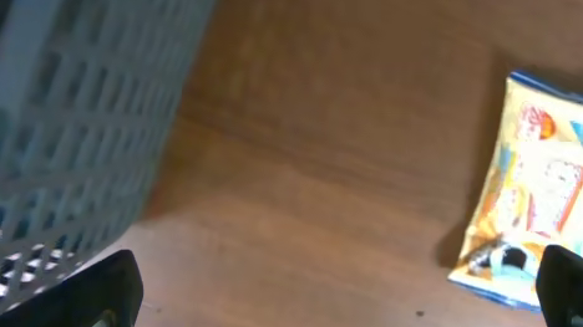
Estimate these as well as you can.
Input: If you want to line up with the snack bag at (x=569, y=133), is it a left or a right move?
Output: right
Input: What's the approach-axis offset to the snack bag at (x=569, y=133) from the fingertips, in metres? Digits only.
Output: 0.275
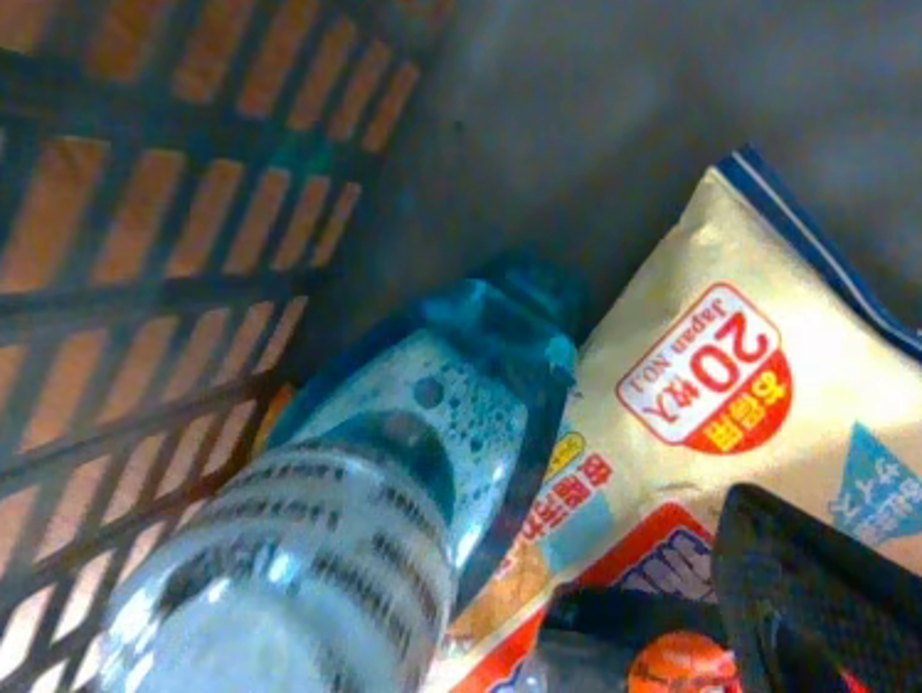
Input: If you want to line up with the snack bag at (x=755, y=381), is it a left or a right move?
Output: right
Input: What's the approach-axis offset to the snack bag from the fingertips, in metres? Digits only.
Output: 0.084
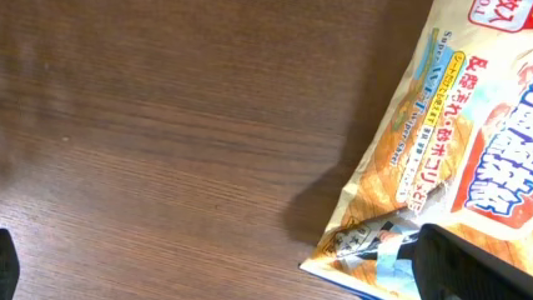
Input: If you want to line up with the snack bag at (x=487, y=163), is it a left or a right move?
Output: right
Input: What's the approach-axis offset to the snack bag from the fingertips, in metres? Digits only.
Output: 0.091
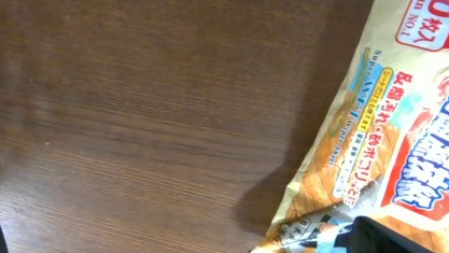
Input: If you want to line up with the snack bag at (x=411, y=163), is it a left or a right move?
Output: right
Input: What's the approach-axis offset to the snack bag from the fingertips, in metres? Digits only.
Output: 0.091
